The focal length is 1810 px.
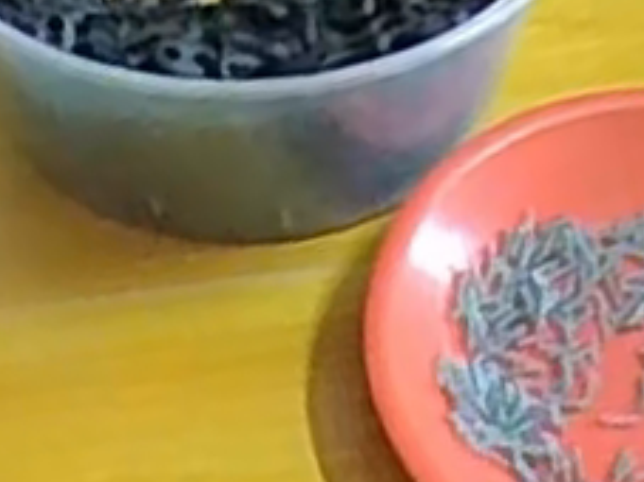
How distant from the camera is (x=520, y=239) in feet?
1.931

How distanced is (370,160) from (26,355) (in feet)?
0.415

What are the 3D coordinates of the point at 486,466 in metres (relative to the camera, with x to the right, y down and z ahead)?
(0.047, 0.065, 0.532)

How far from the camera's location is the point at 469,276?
577 millimetres

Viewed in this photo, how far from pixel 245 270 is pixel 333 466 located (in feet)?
0.272

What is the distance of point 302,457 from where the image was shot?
54.4 centimetres

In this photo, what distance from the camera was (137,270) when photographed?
1.962 feet

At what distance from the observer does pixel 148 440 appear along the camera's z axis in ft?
1.815

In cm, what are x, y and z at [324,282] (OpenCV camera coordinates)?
(0.1, 1.3, 58.6)

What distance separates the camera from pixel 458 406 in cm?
54.4

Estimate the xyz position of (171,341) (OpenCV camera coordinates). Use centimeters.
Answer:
(-4.8, 3.2, 57.9)

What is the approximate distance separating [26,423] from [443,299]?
0.442ft

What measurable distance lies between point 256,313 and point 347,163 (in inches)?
2.26

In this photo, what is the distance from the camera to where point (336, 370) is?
56.3 cm

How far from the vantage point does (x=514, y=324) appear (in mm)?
571

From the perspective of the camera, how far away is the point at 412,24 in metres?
0.600
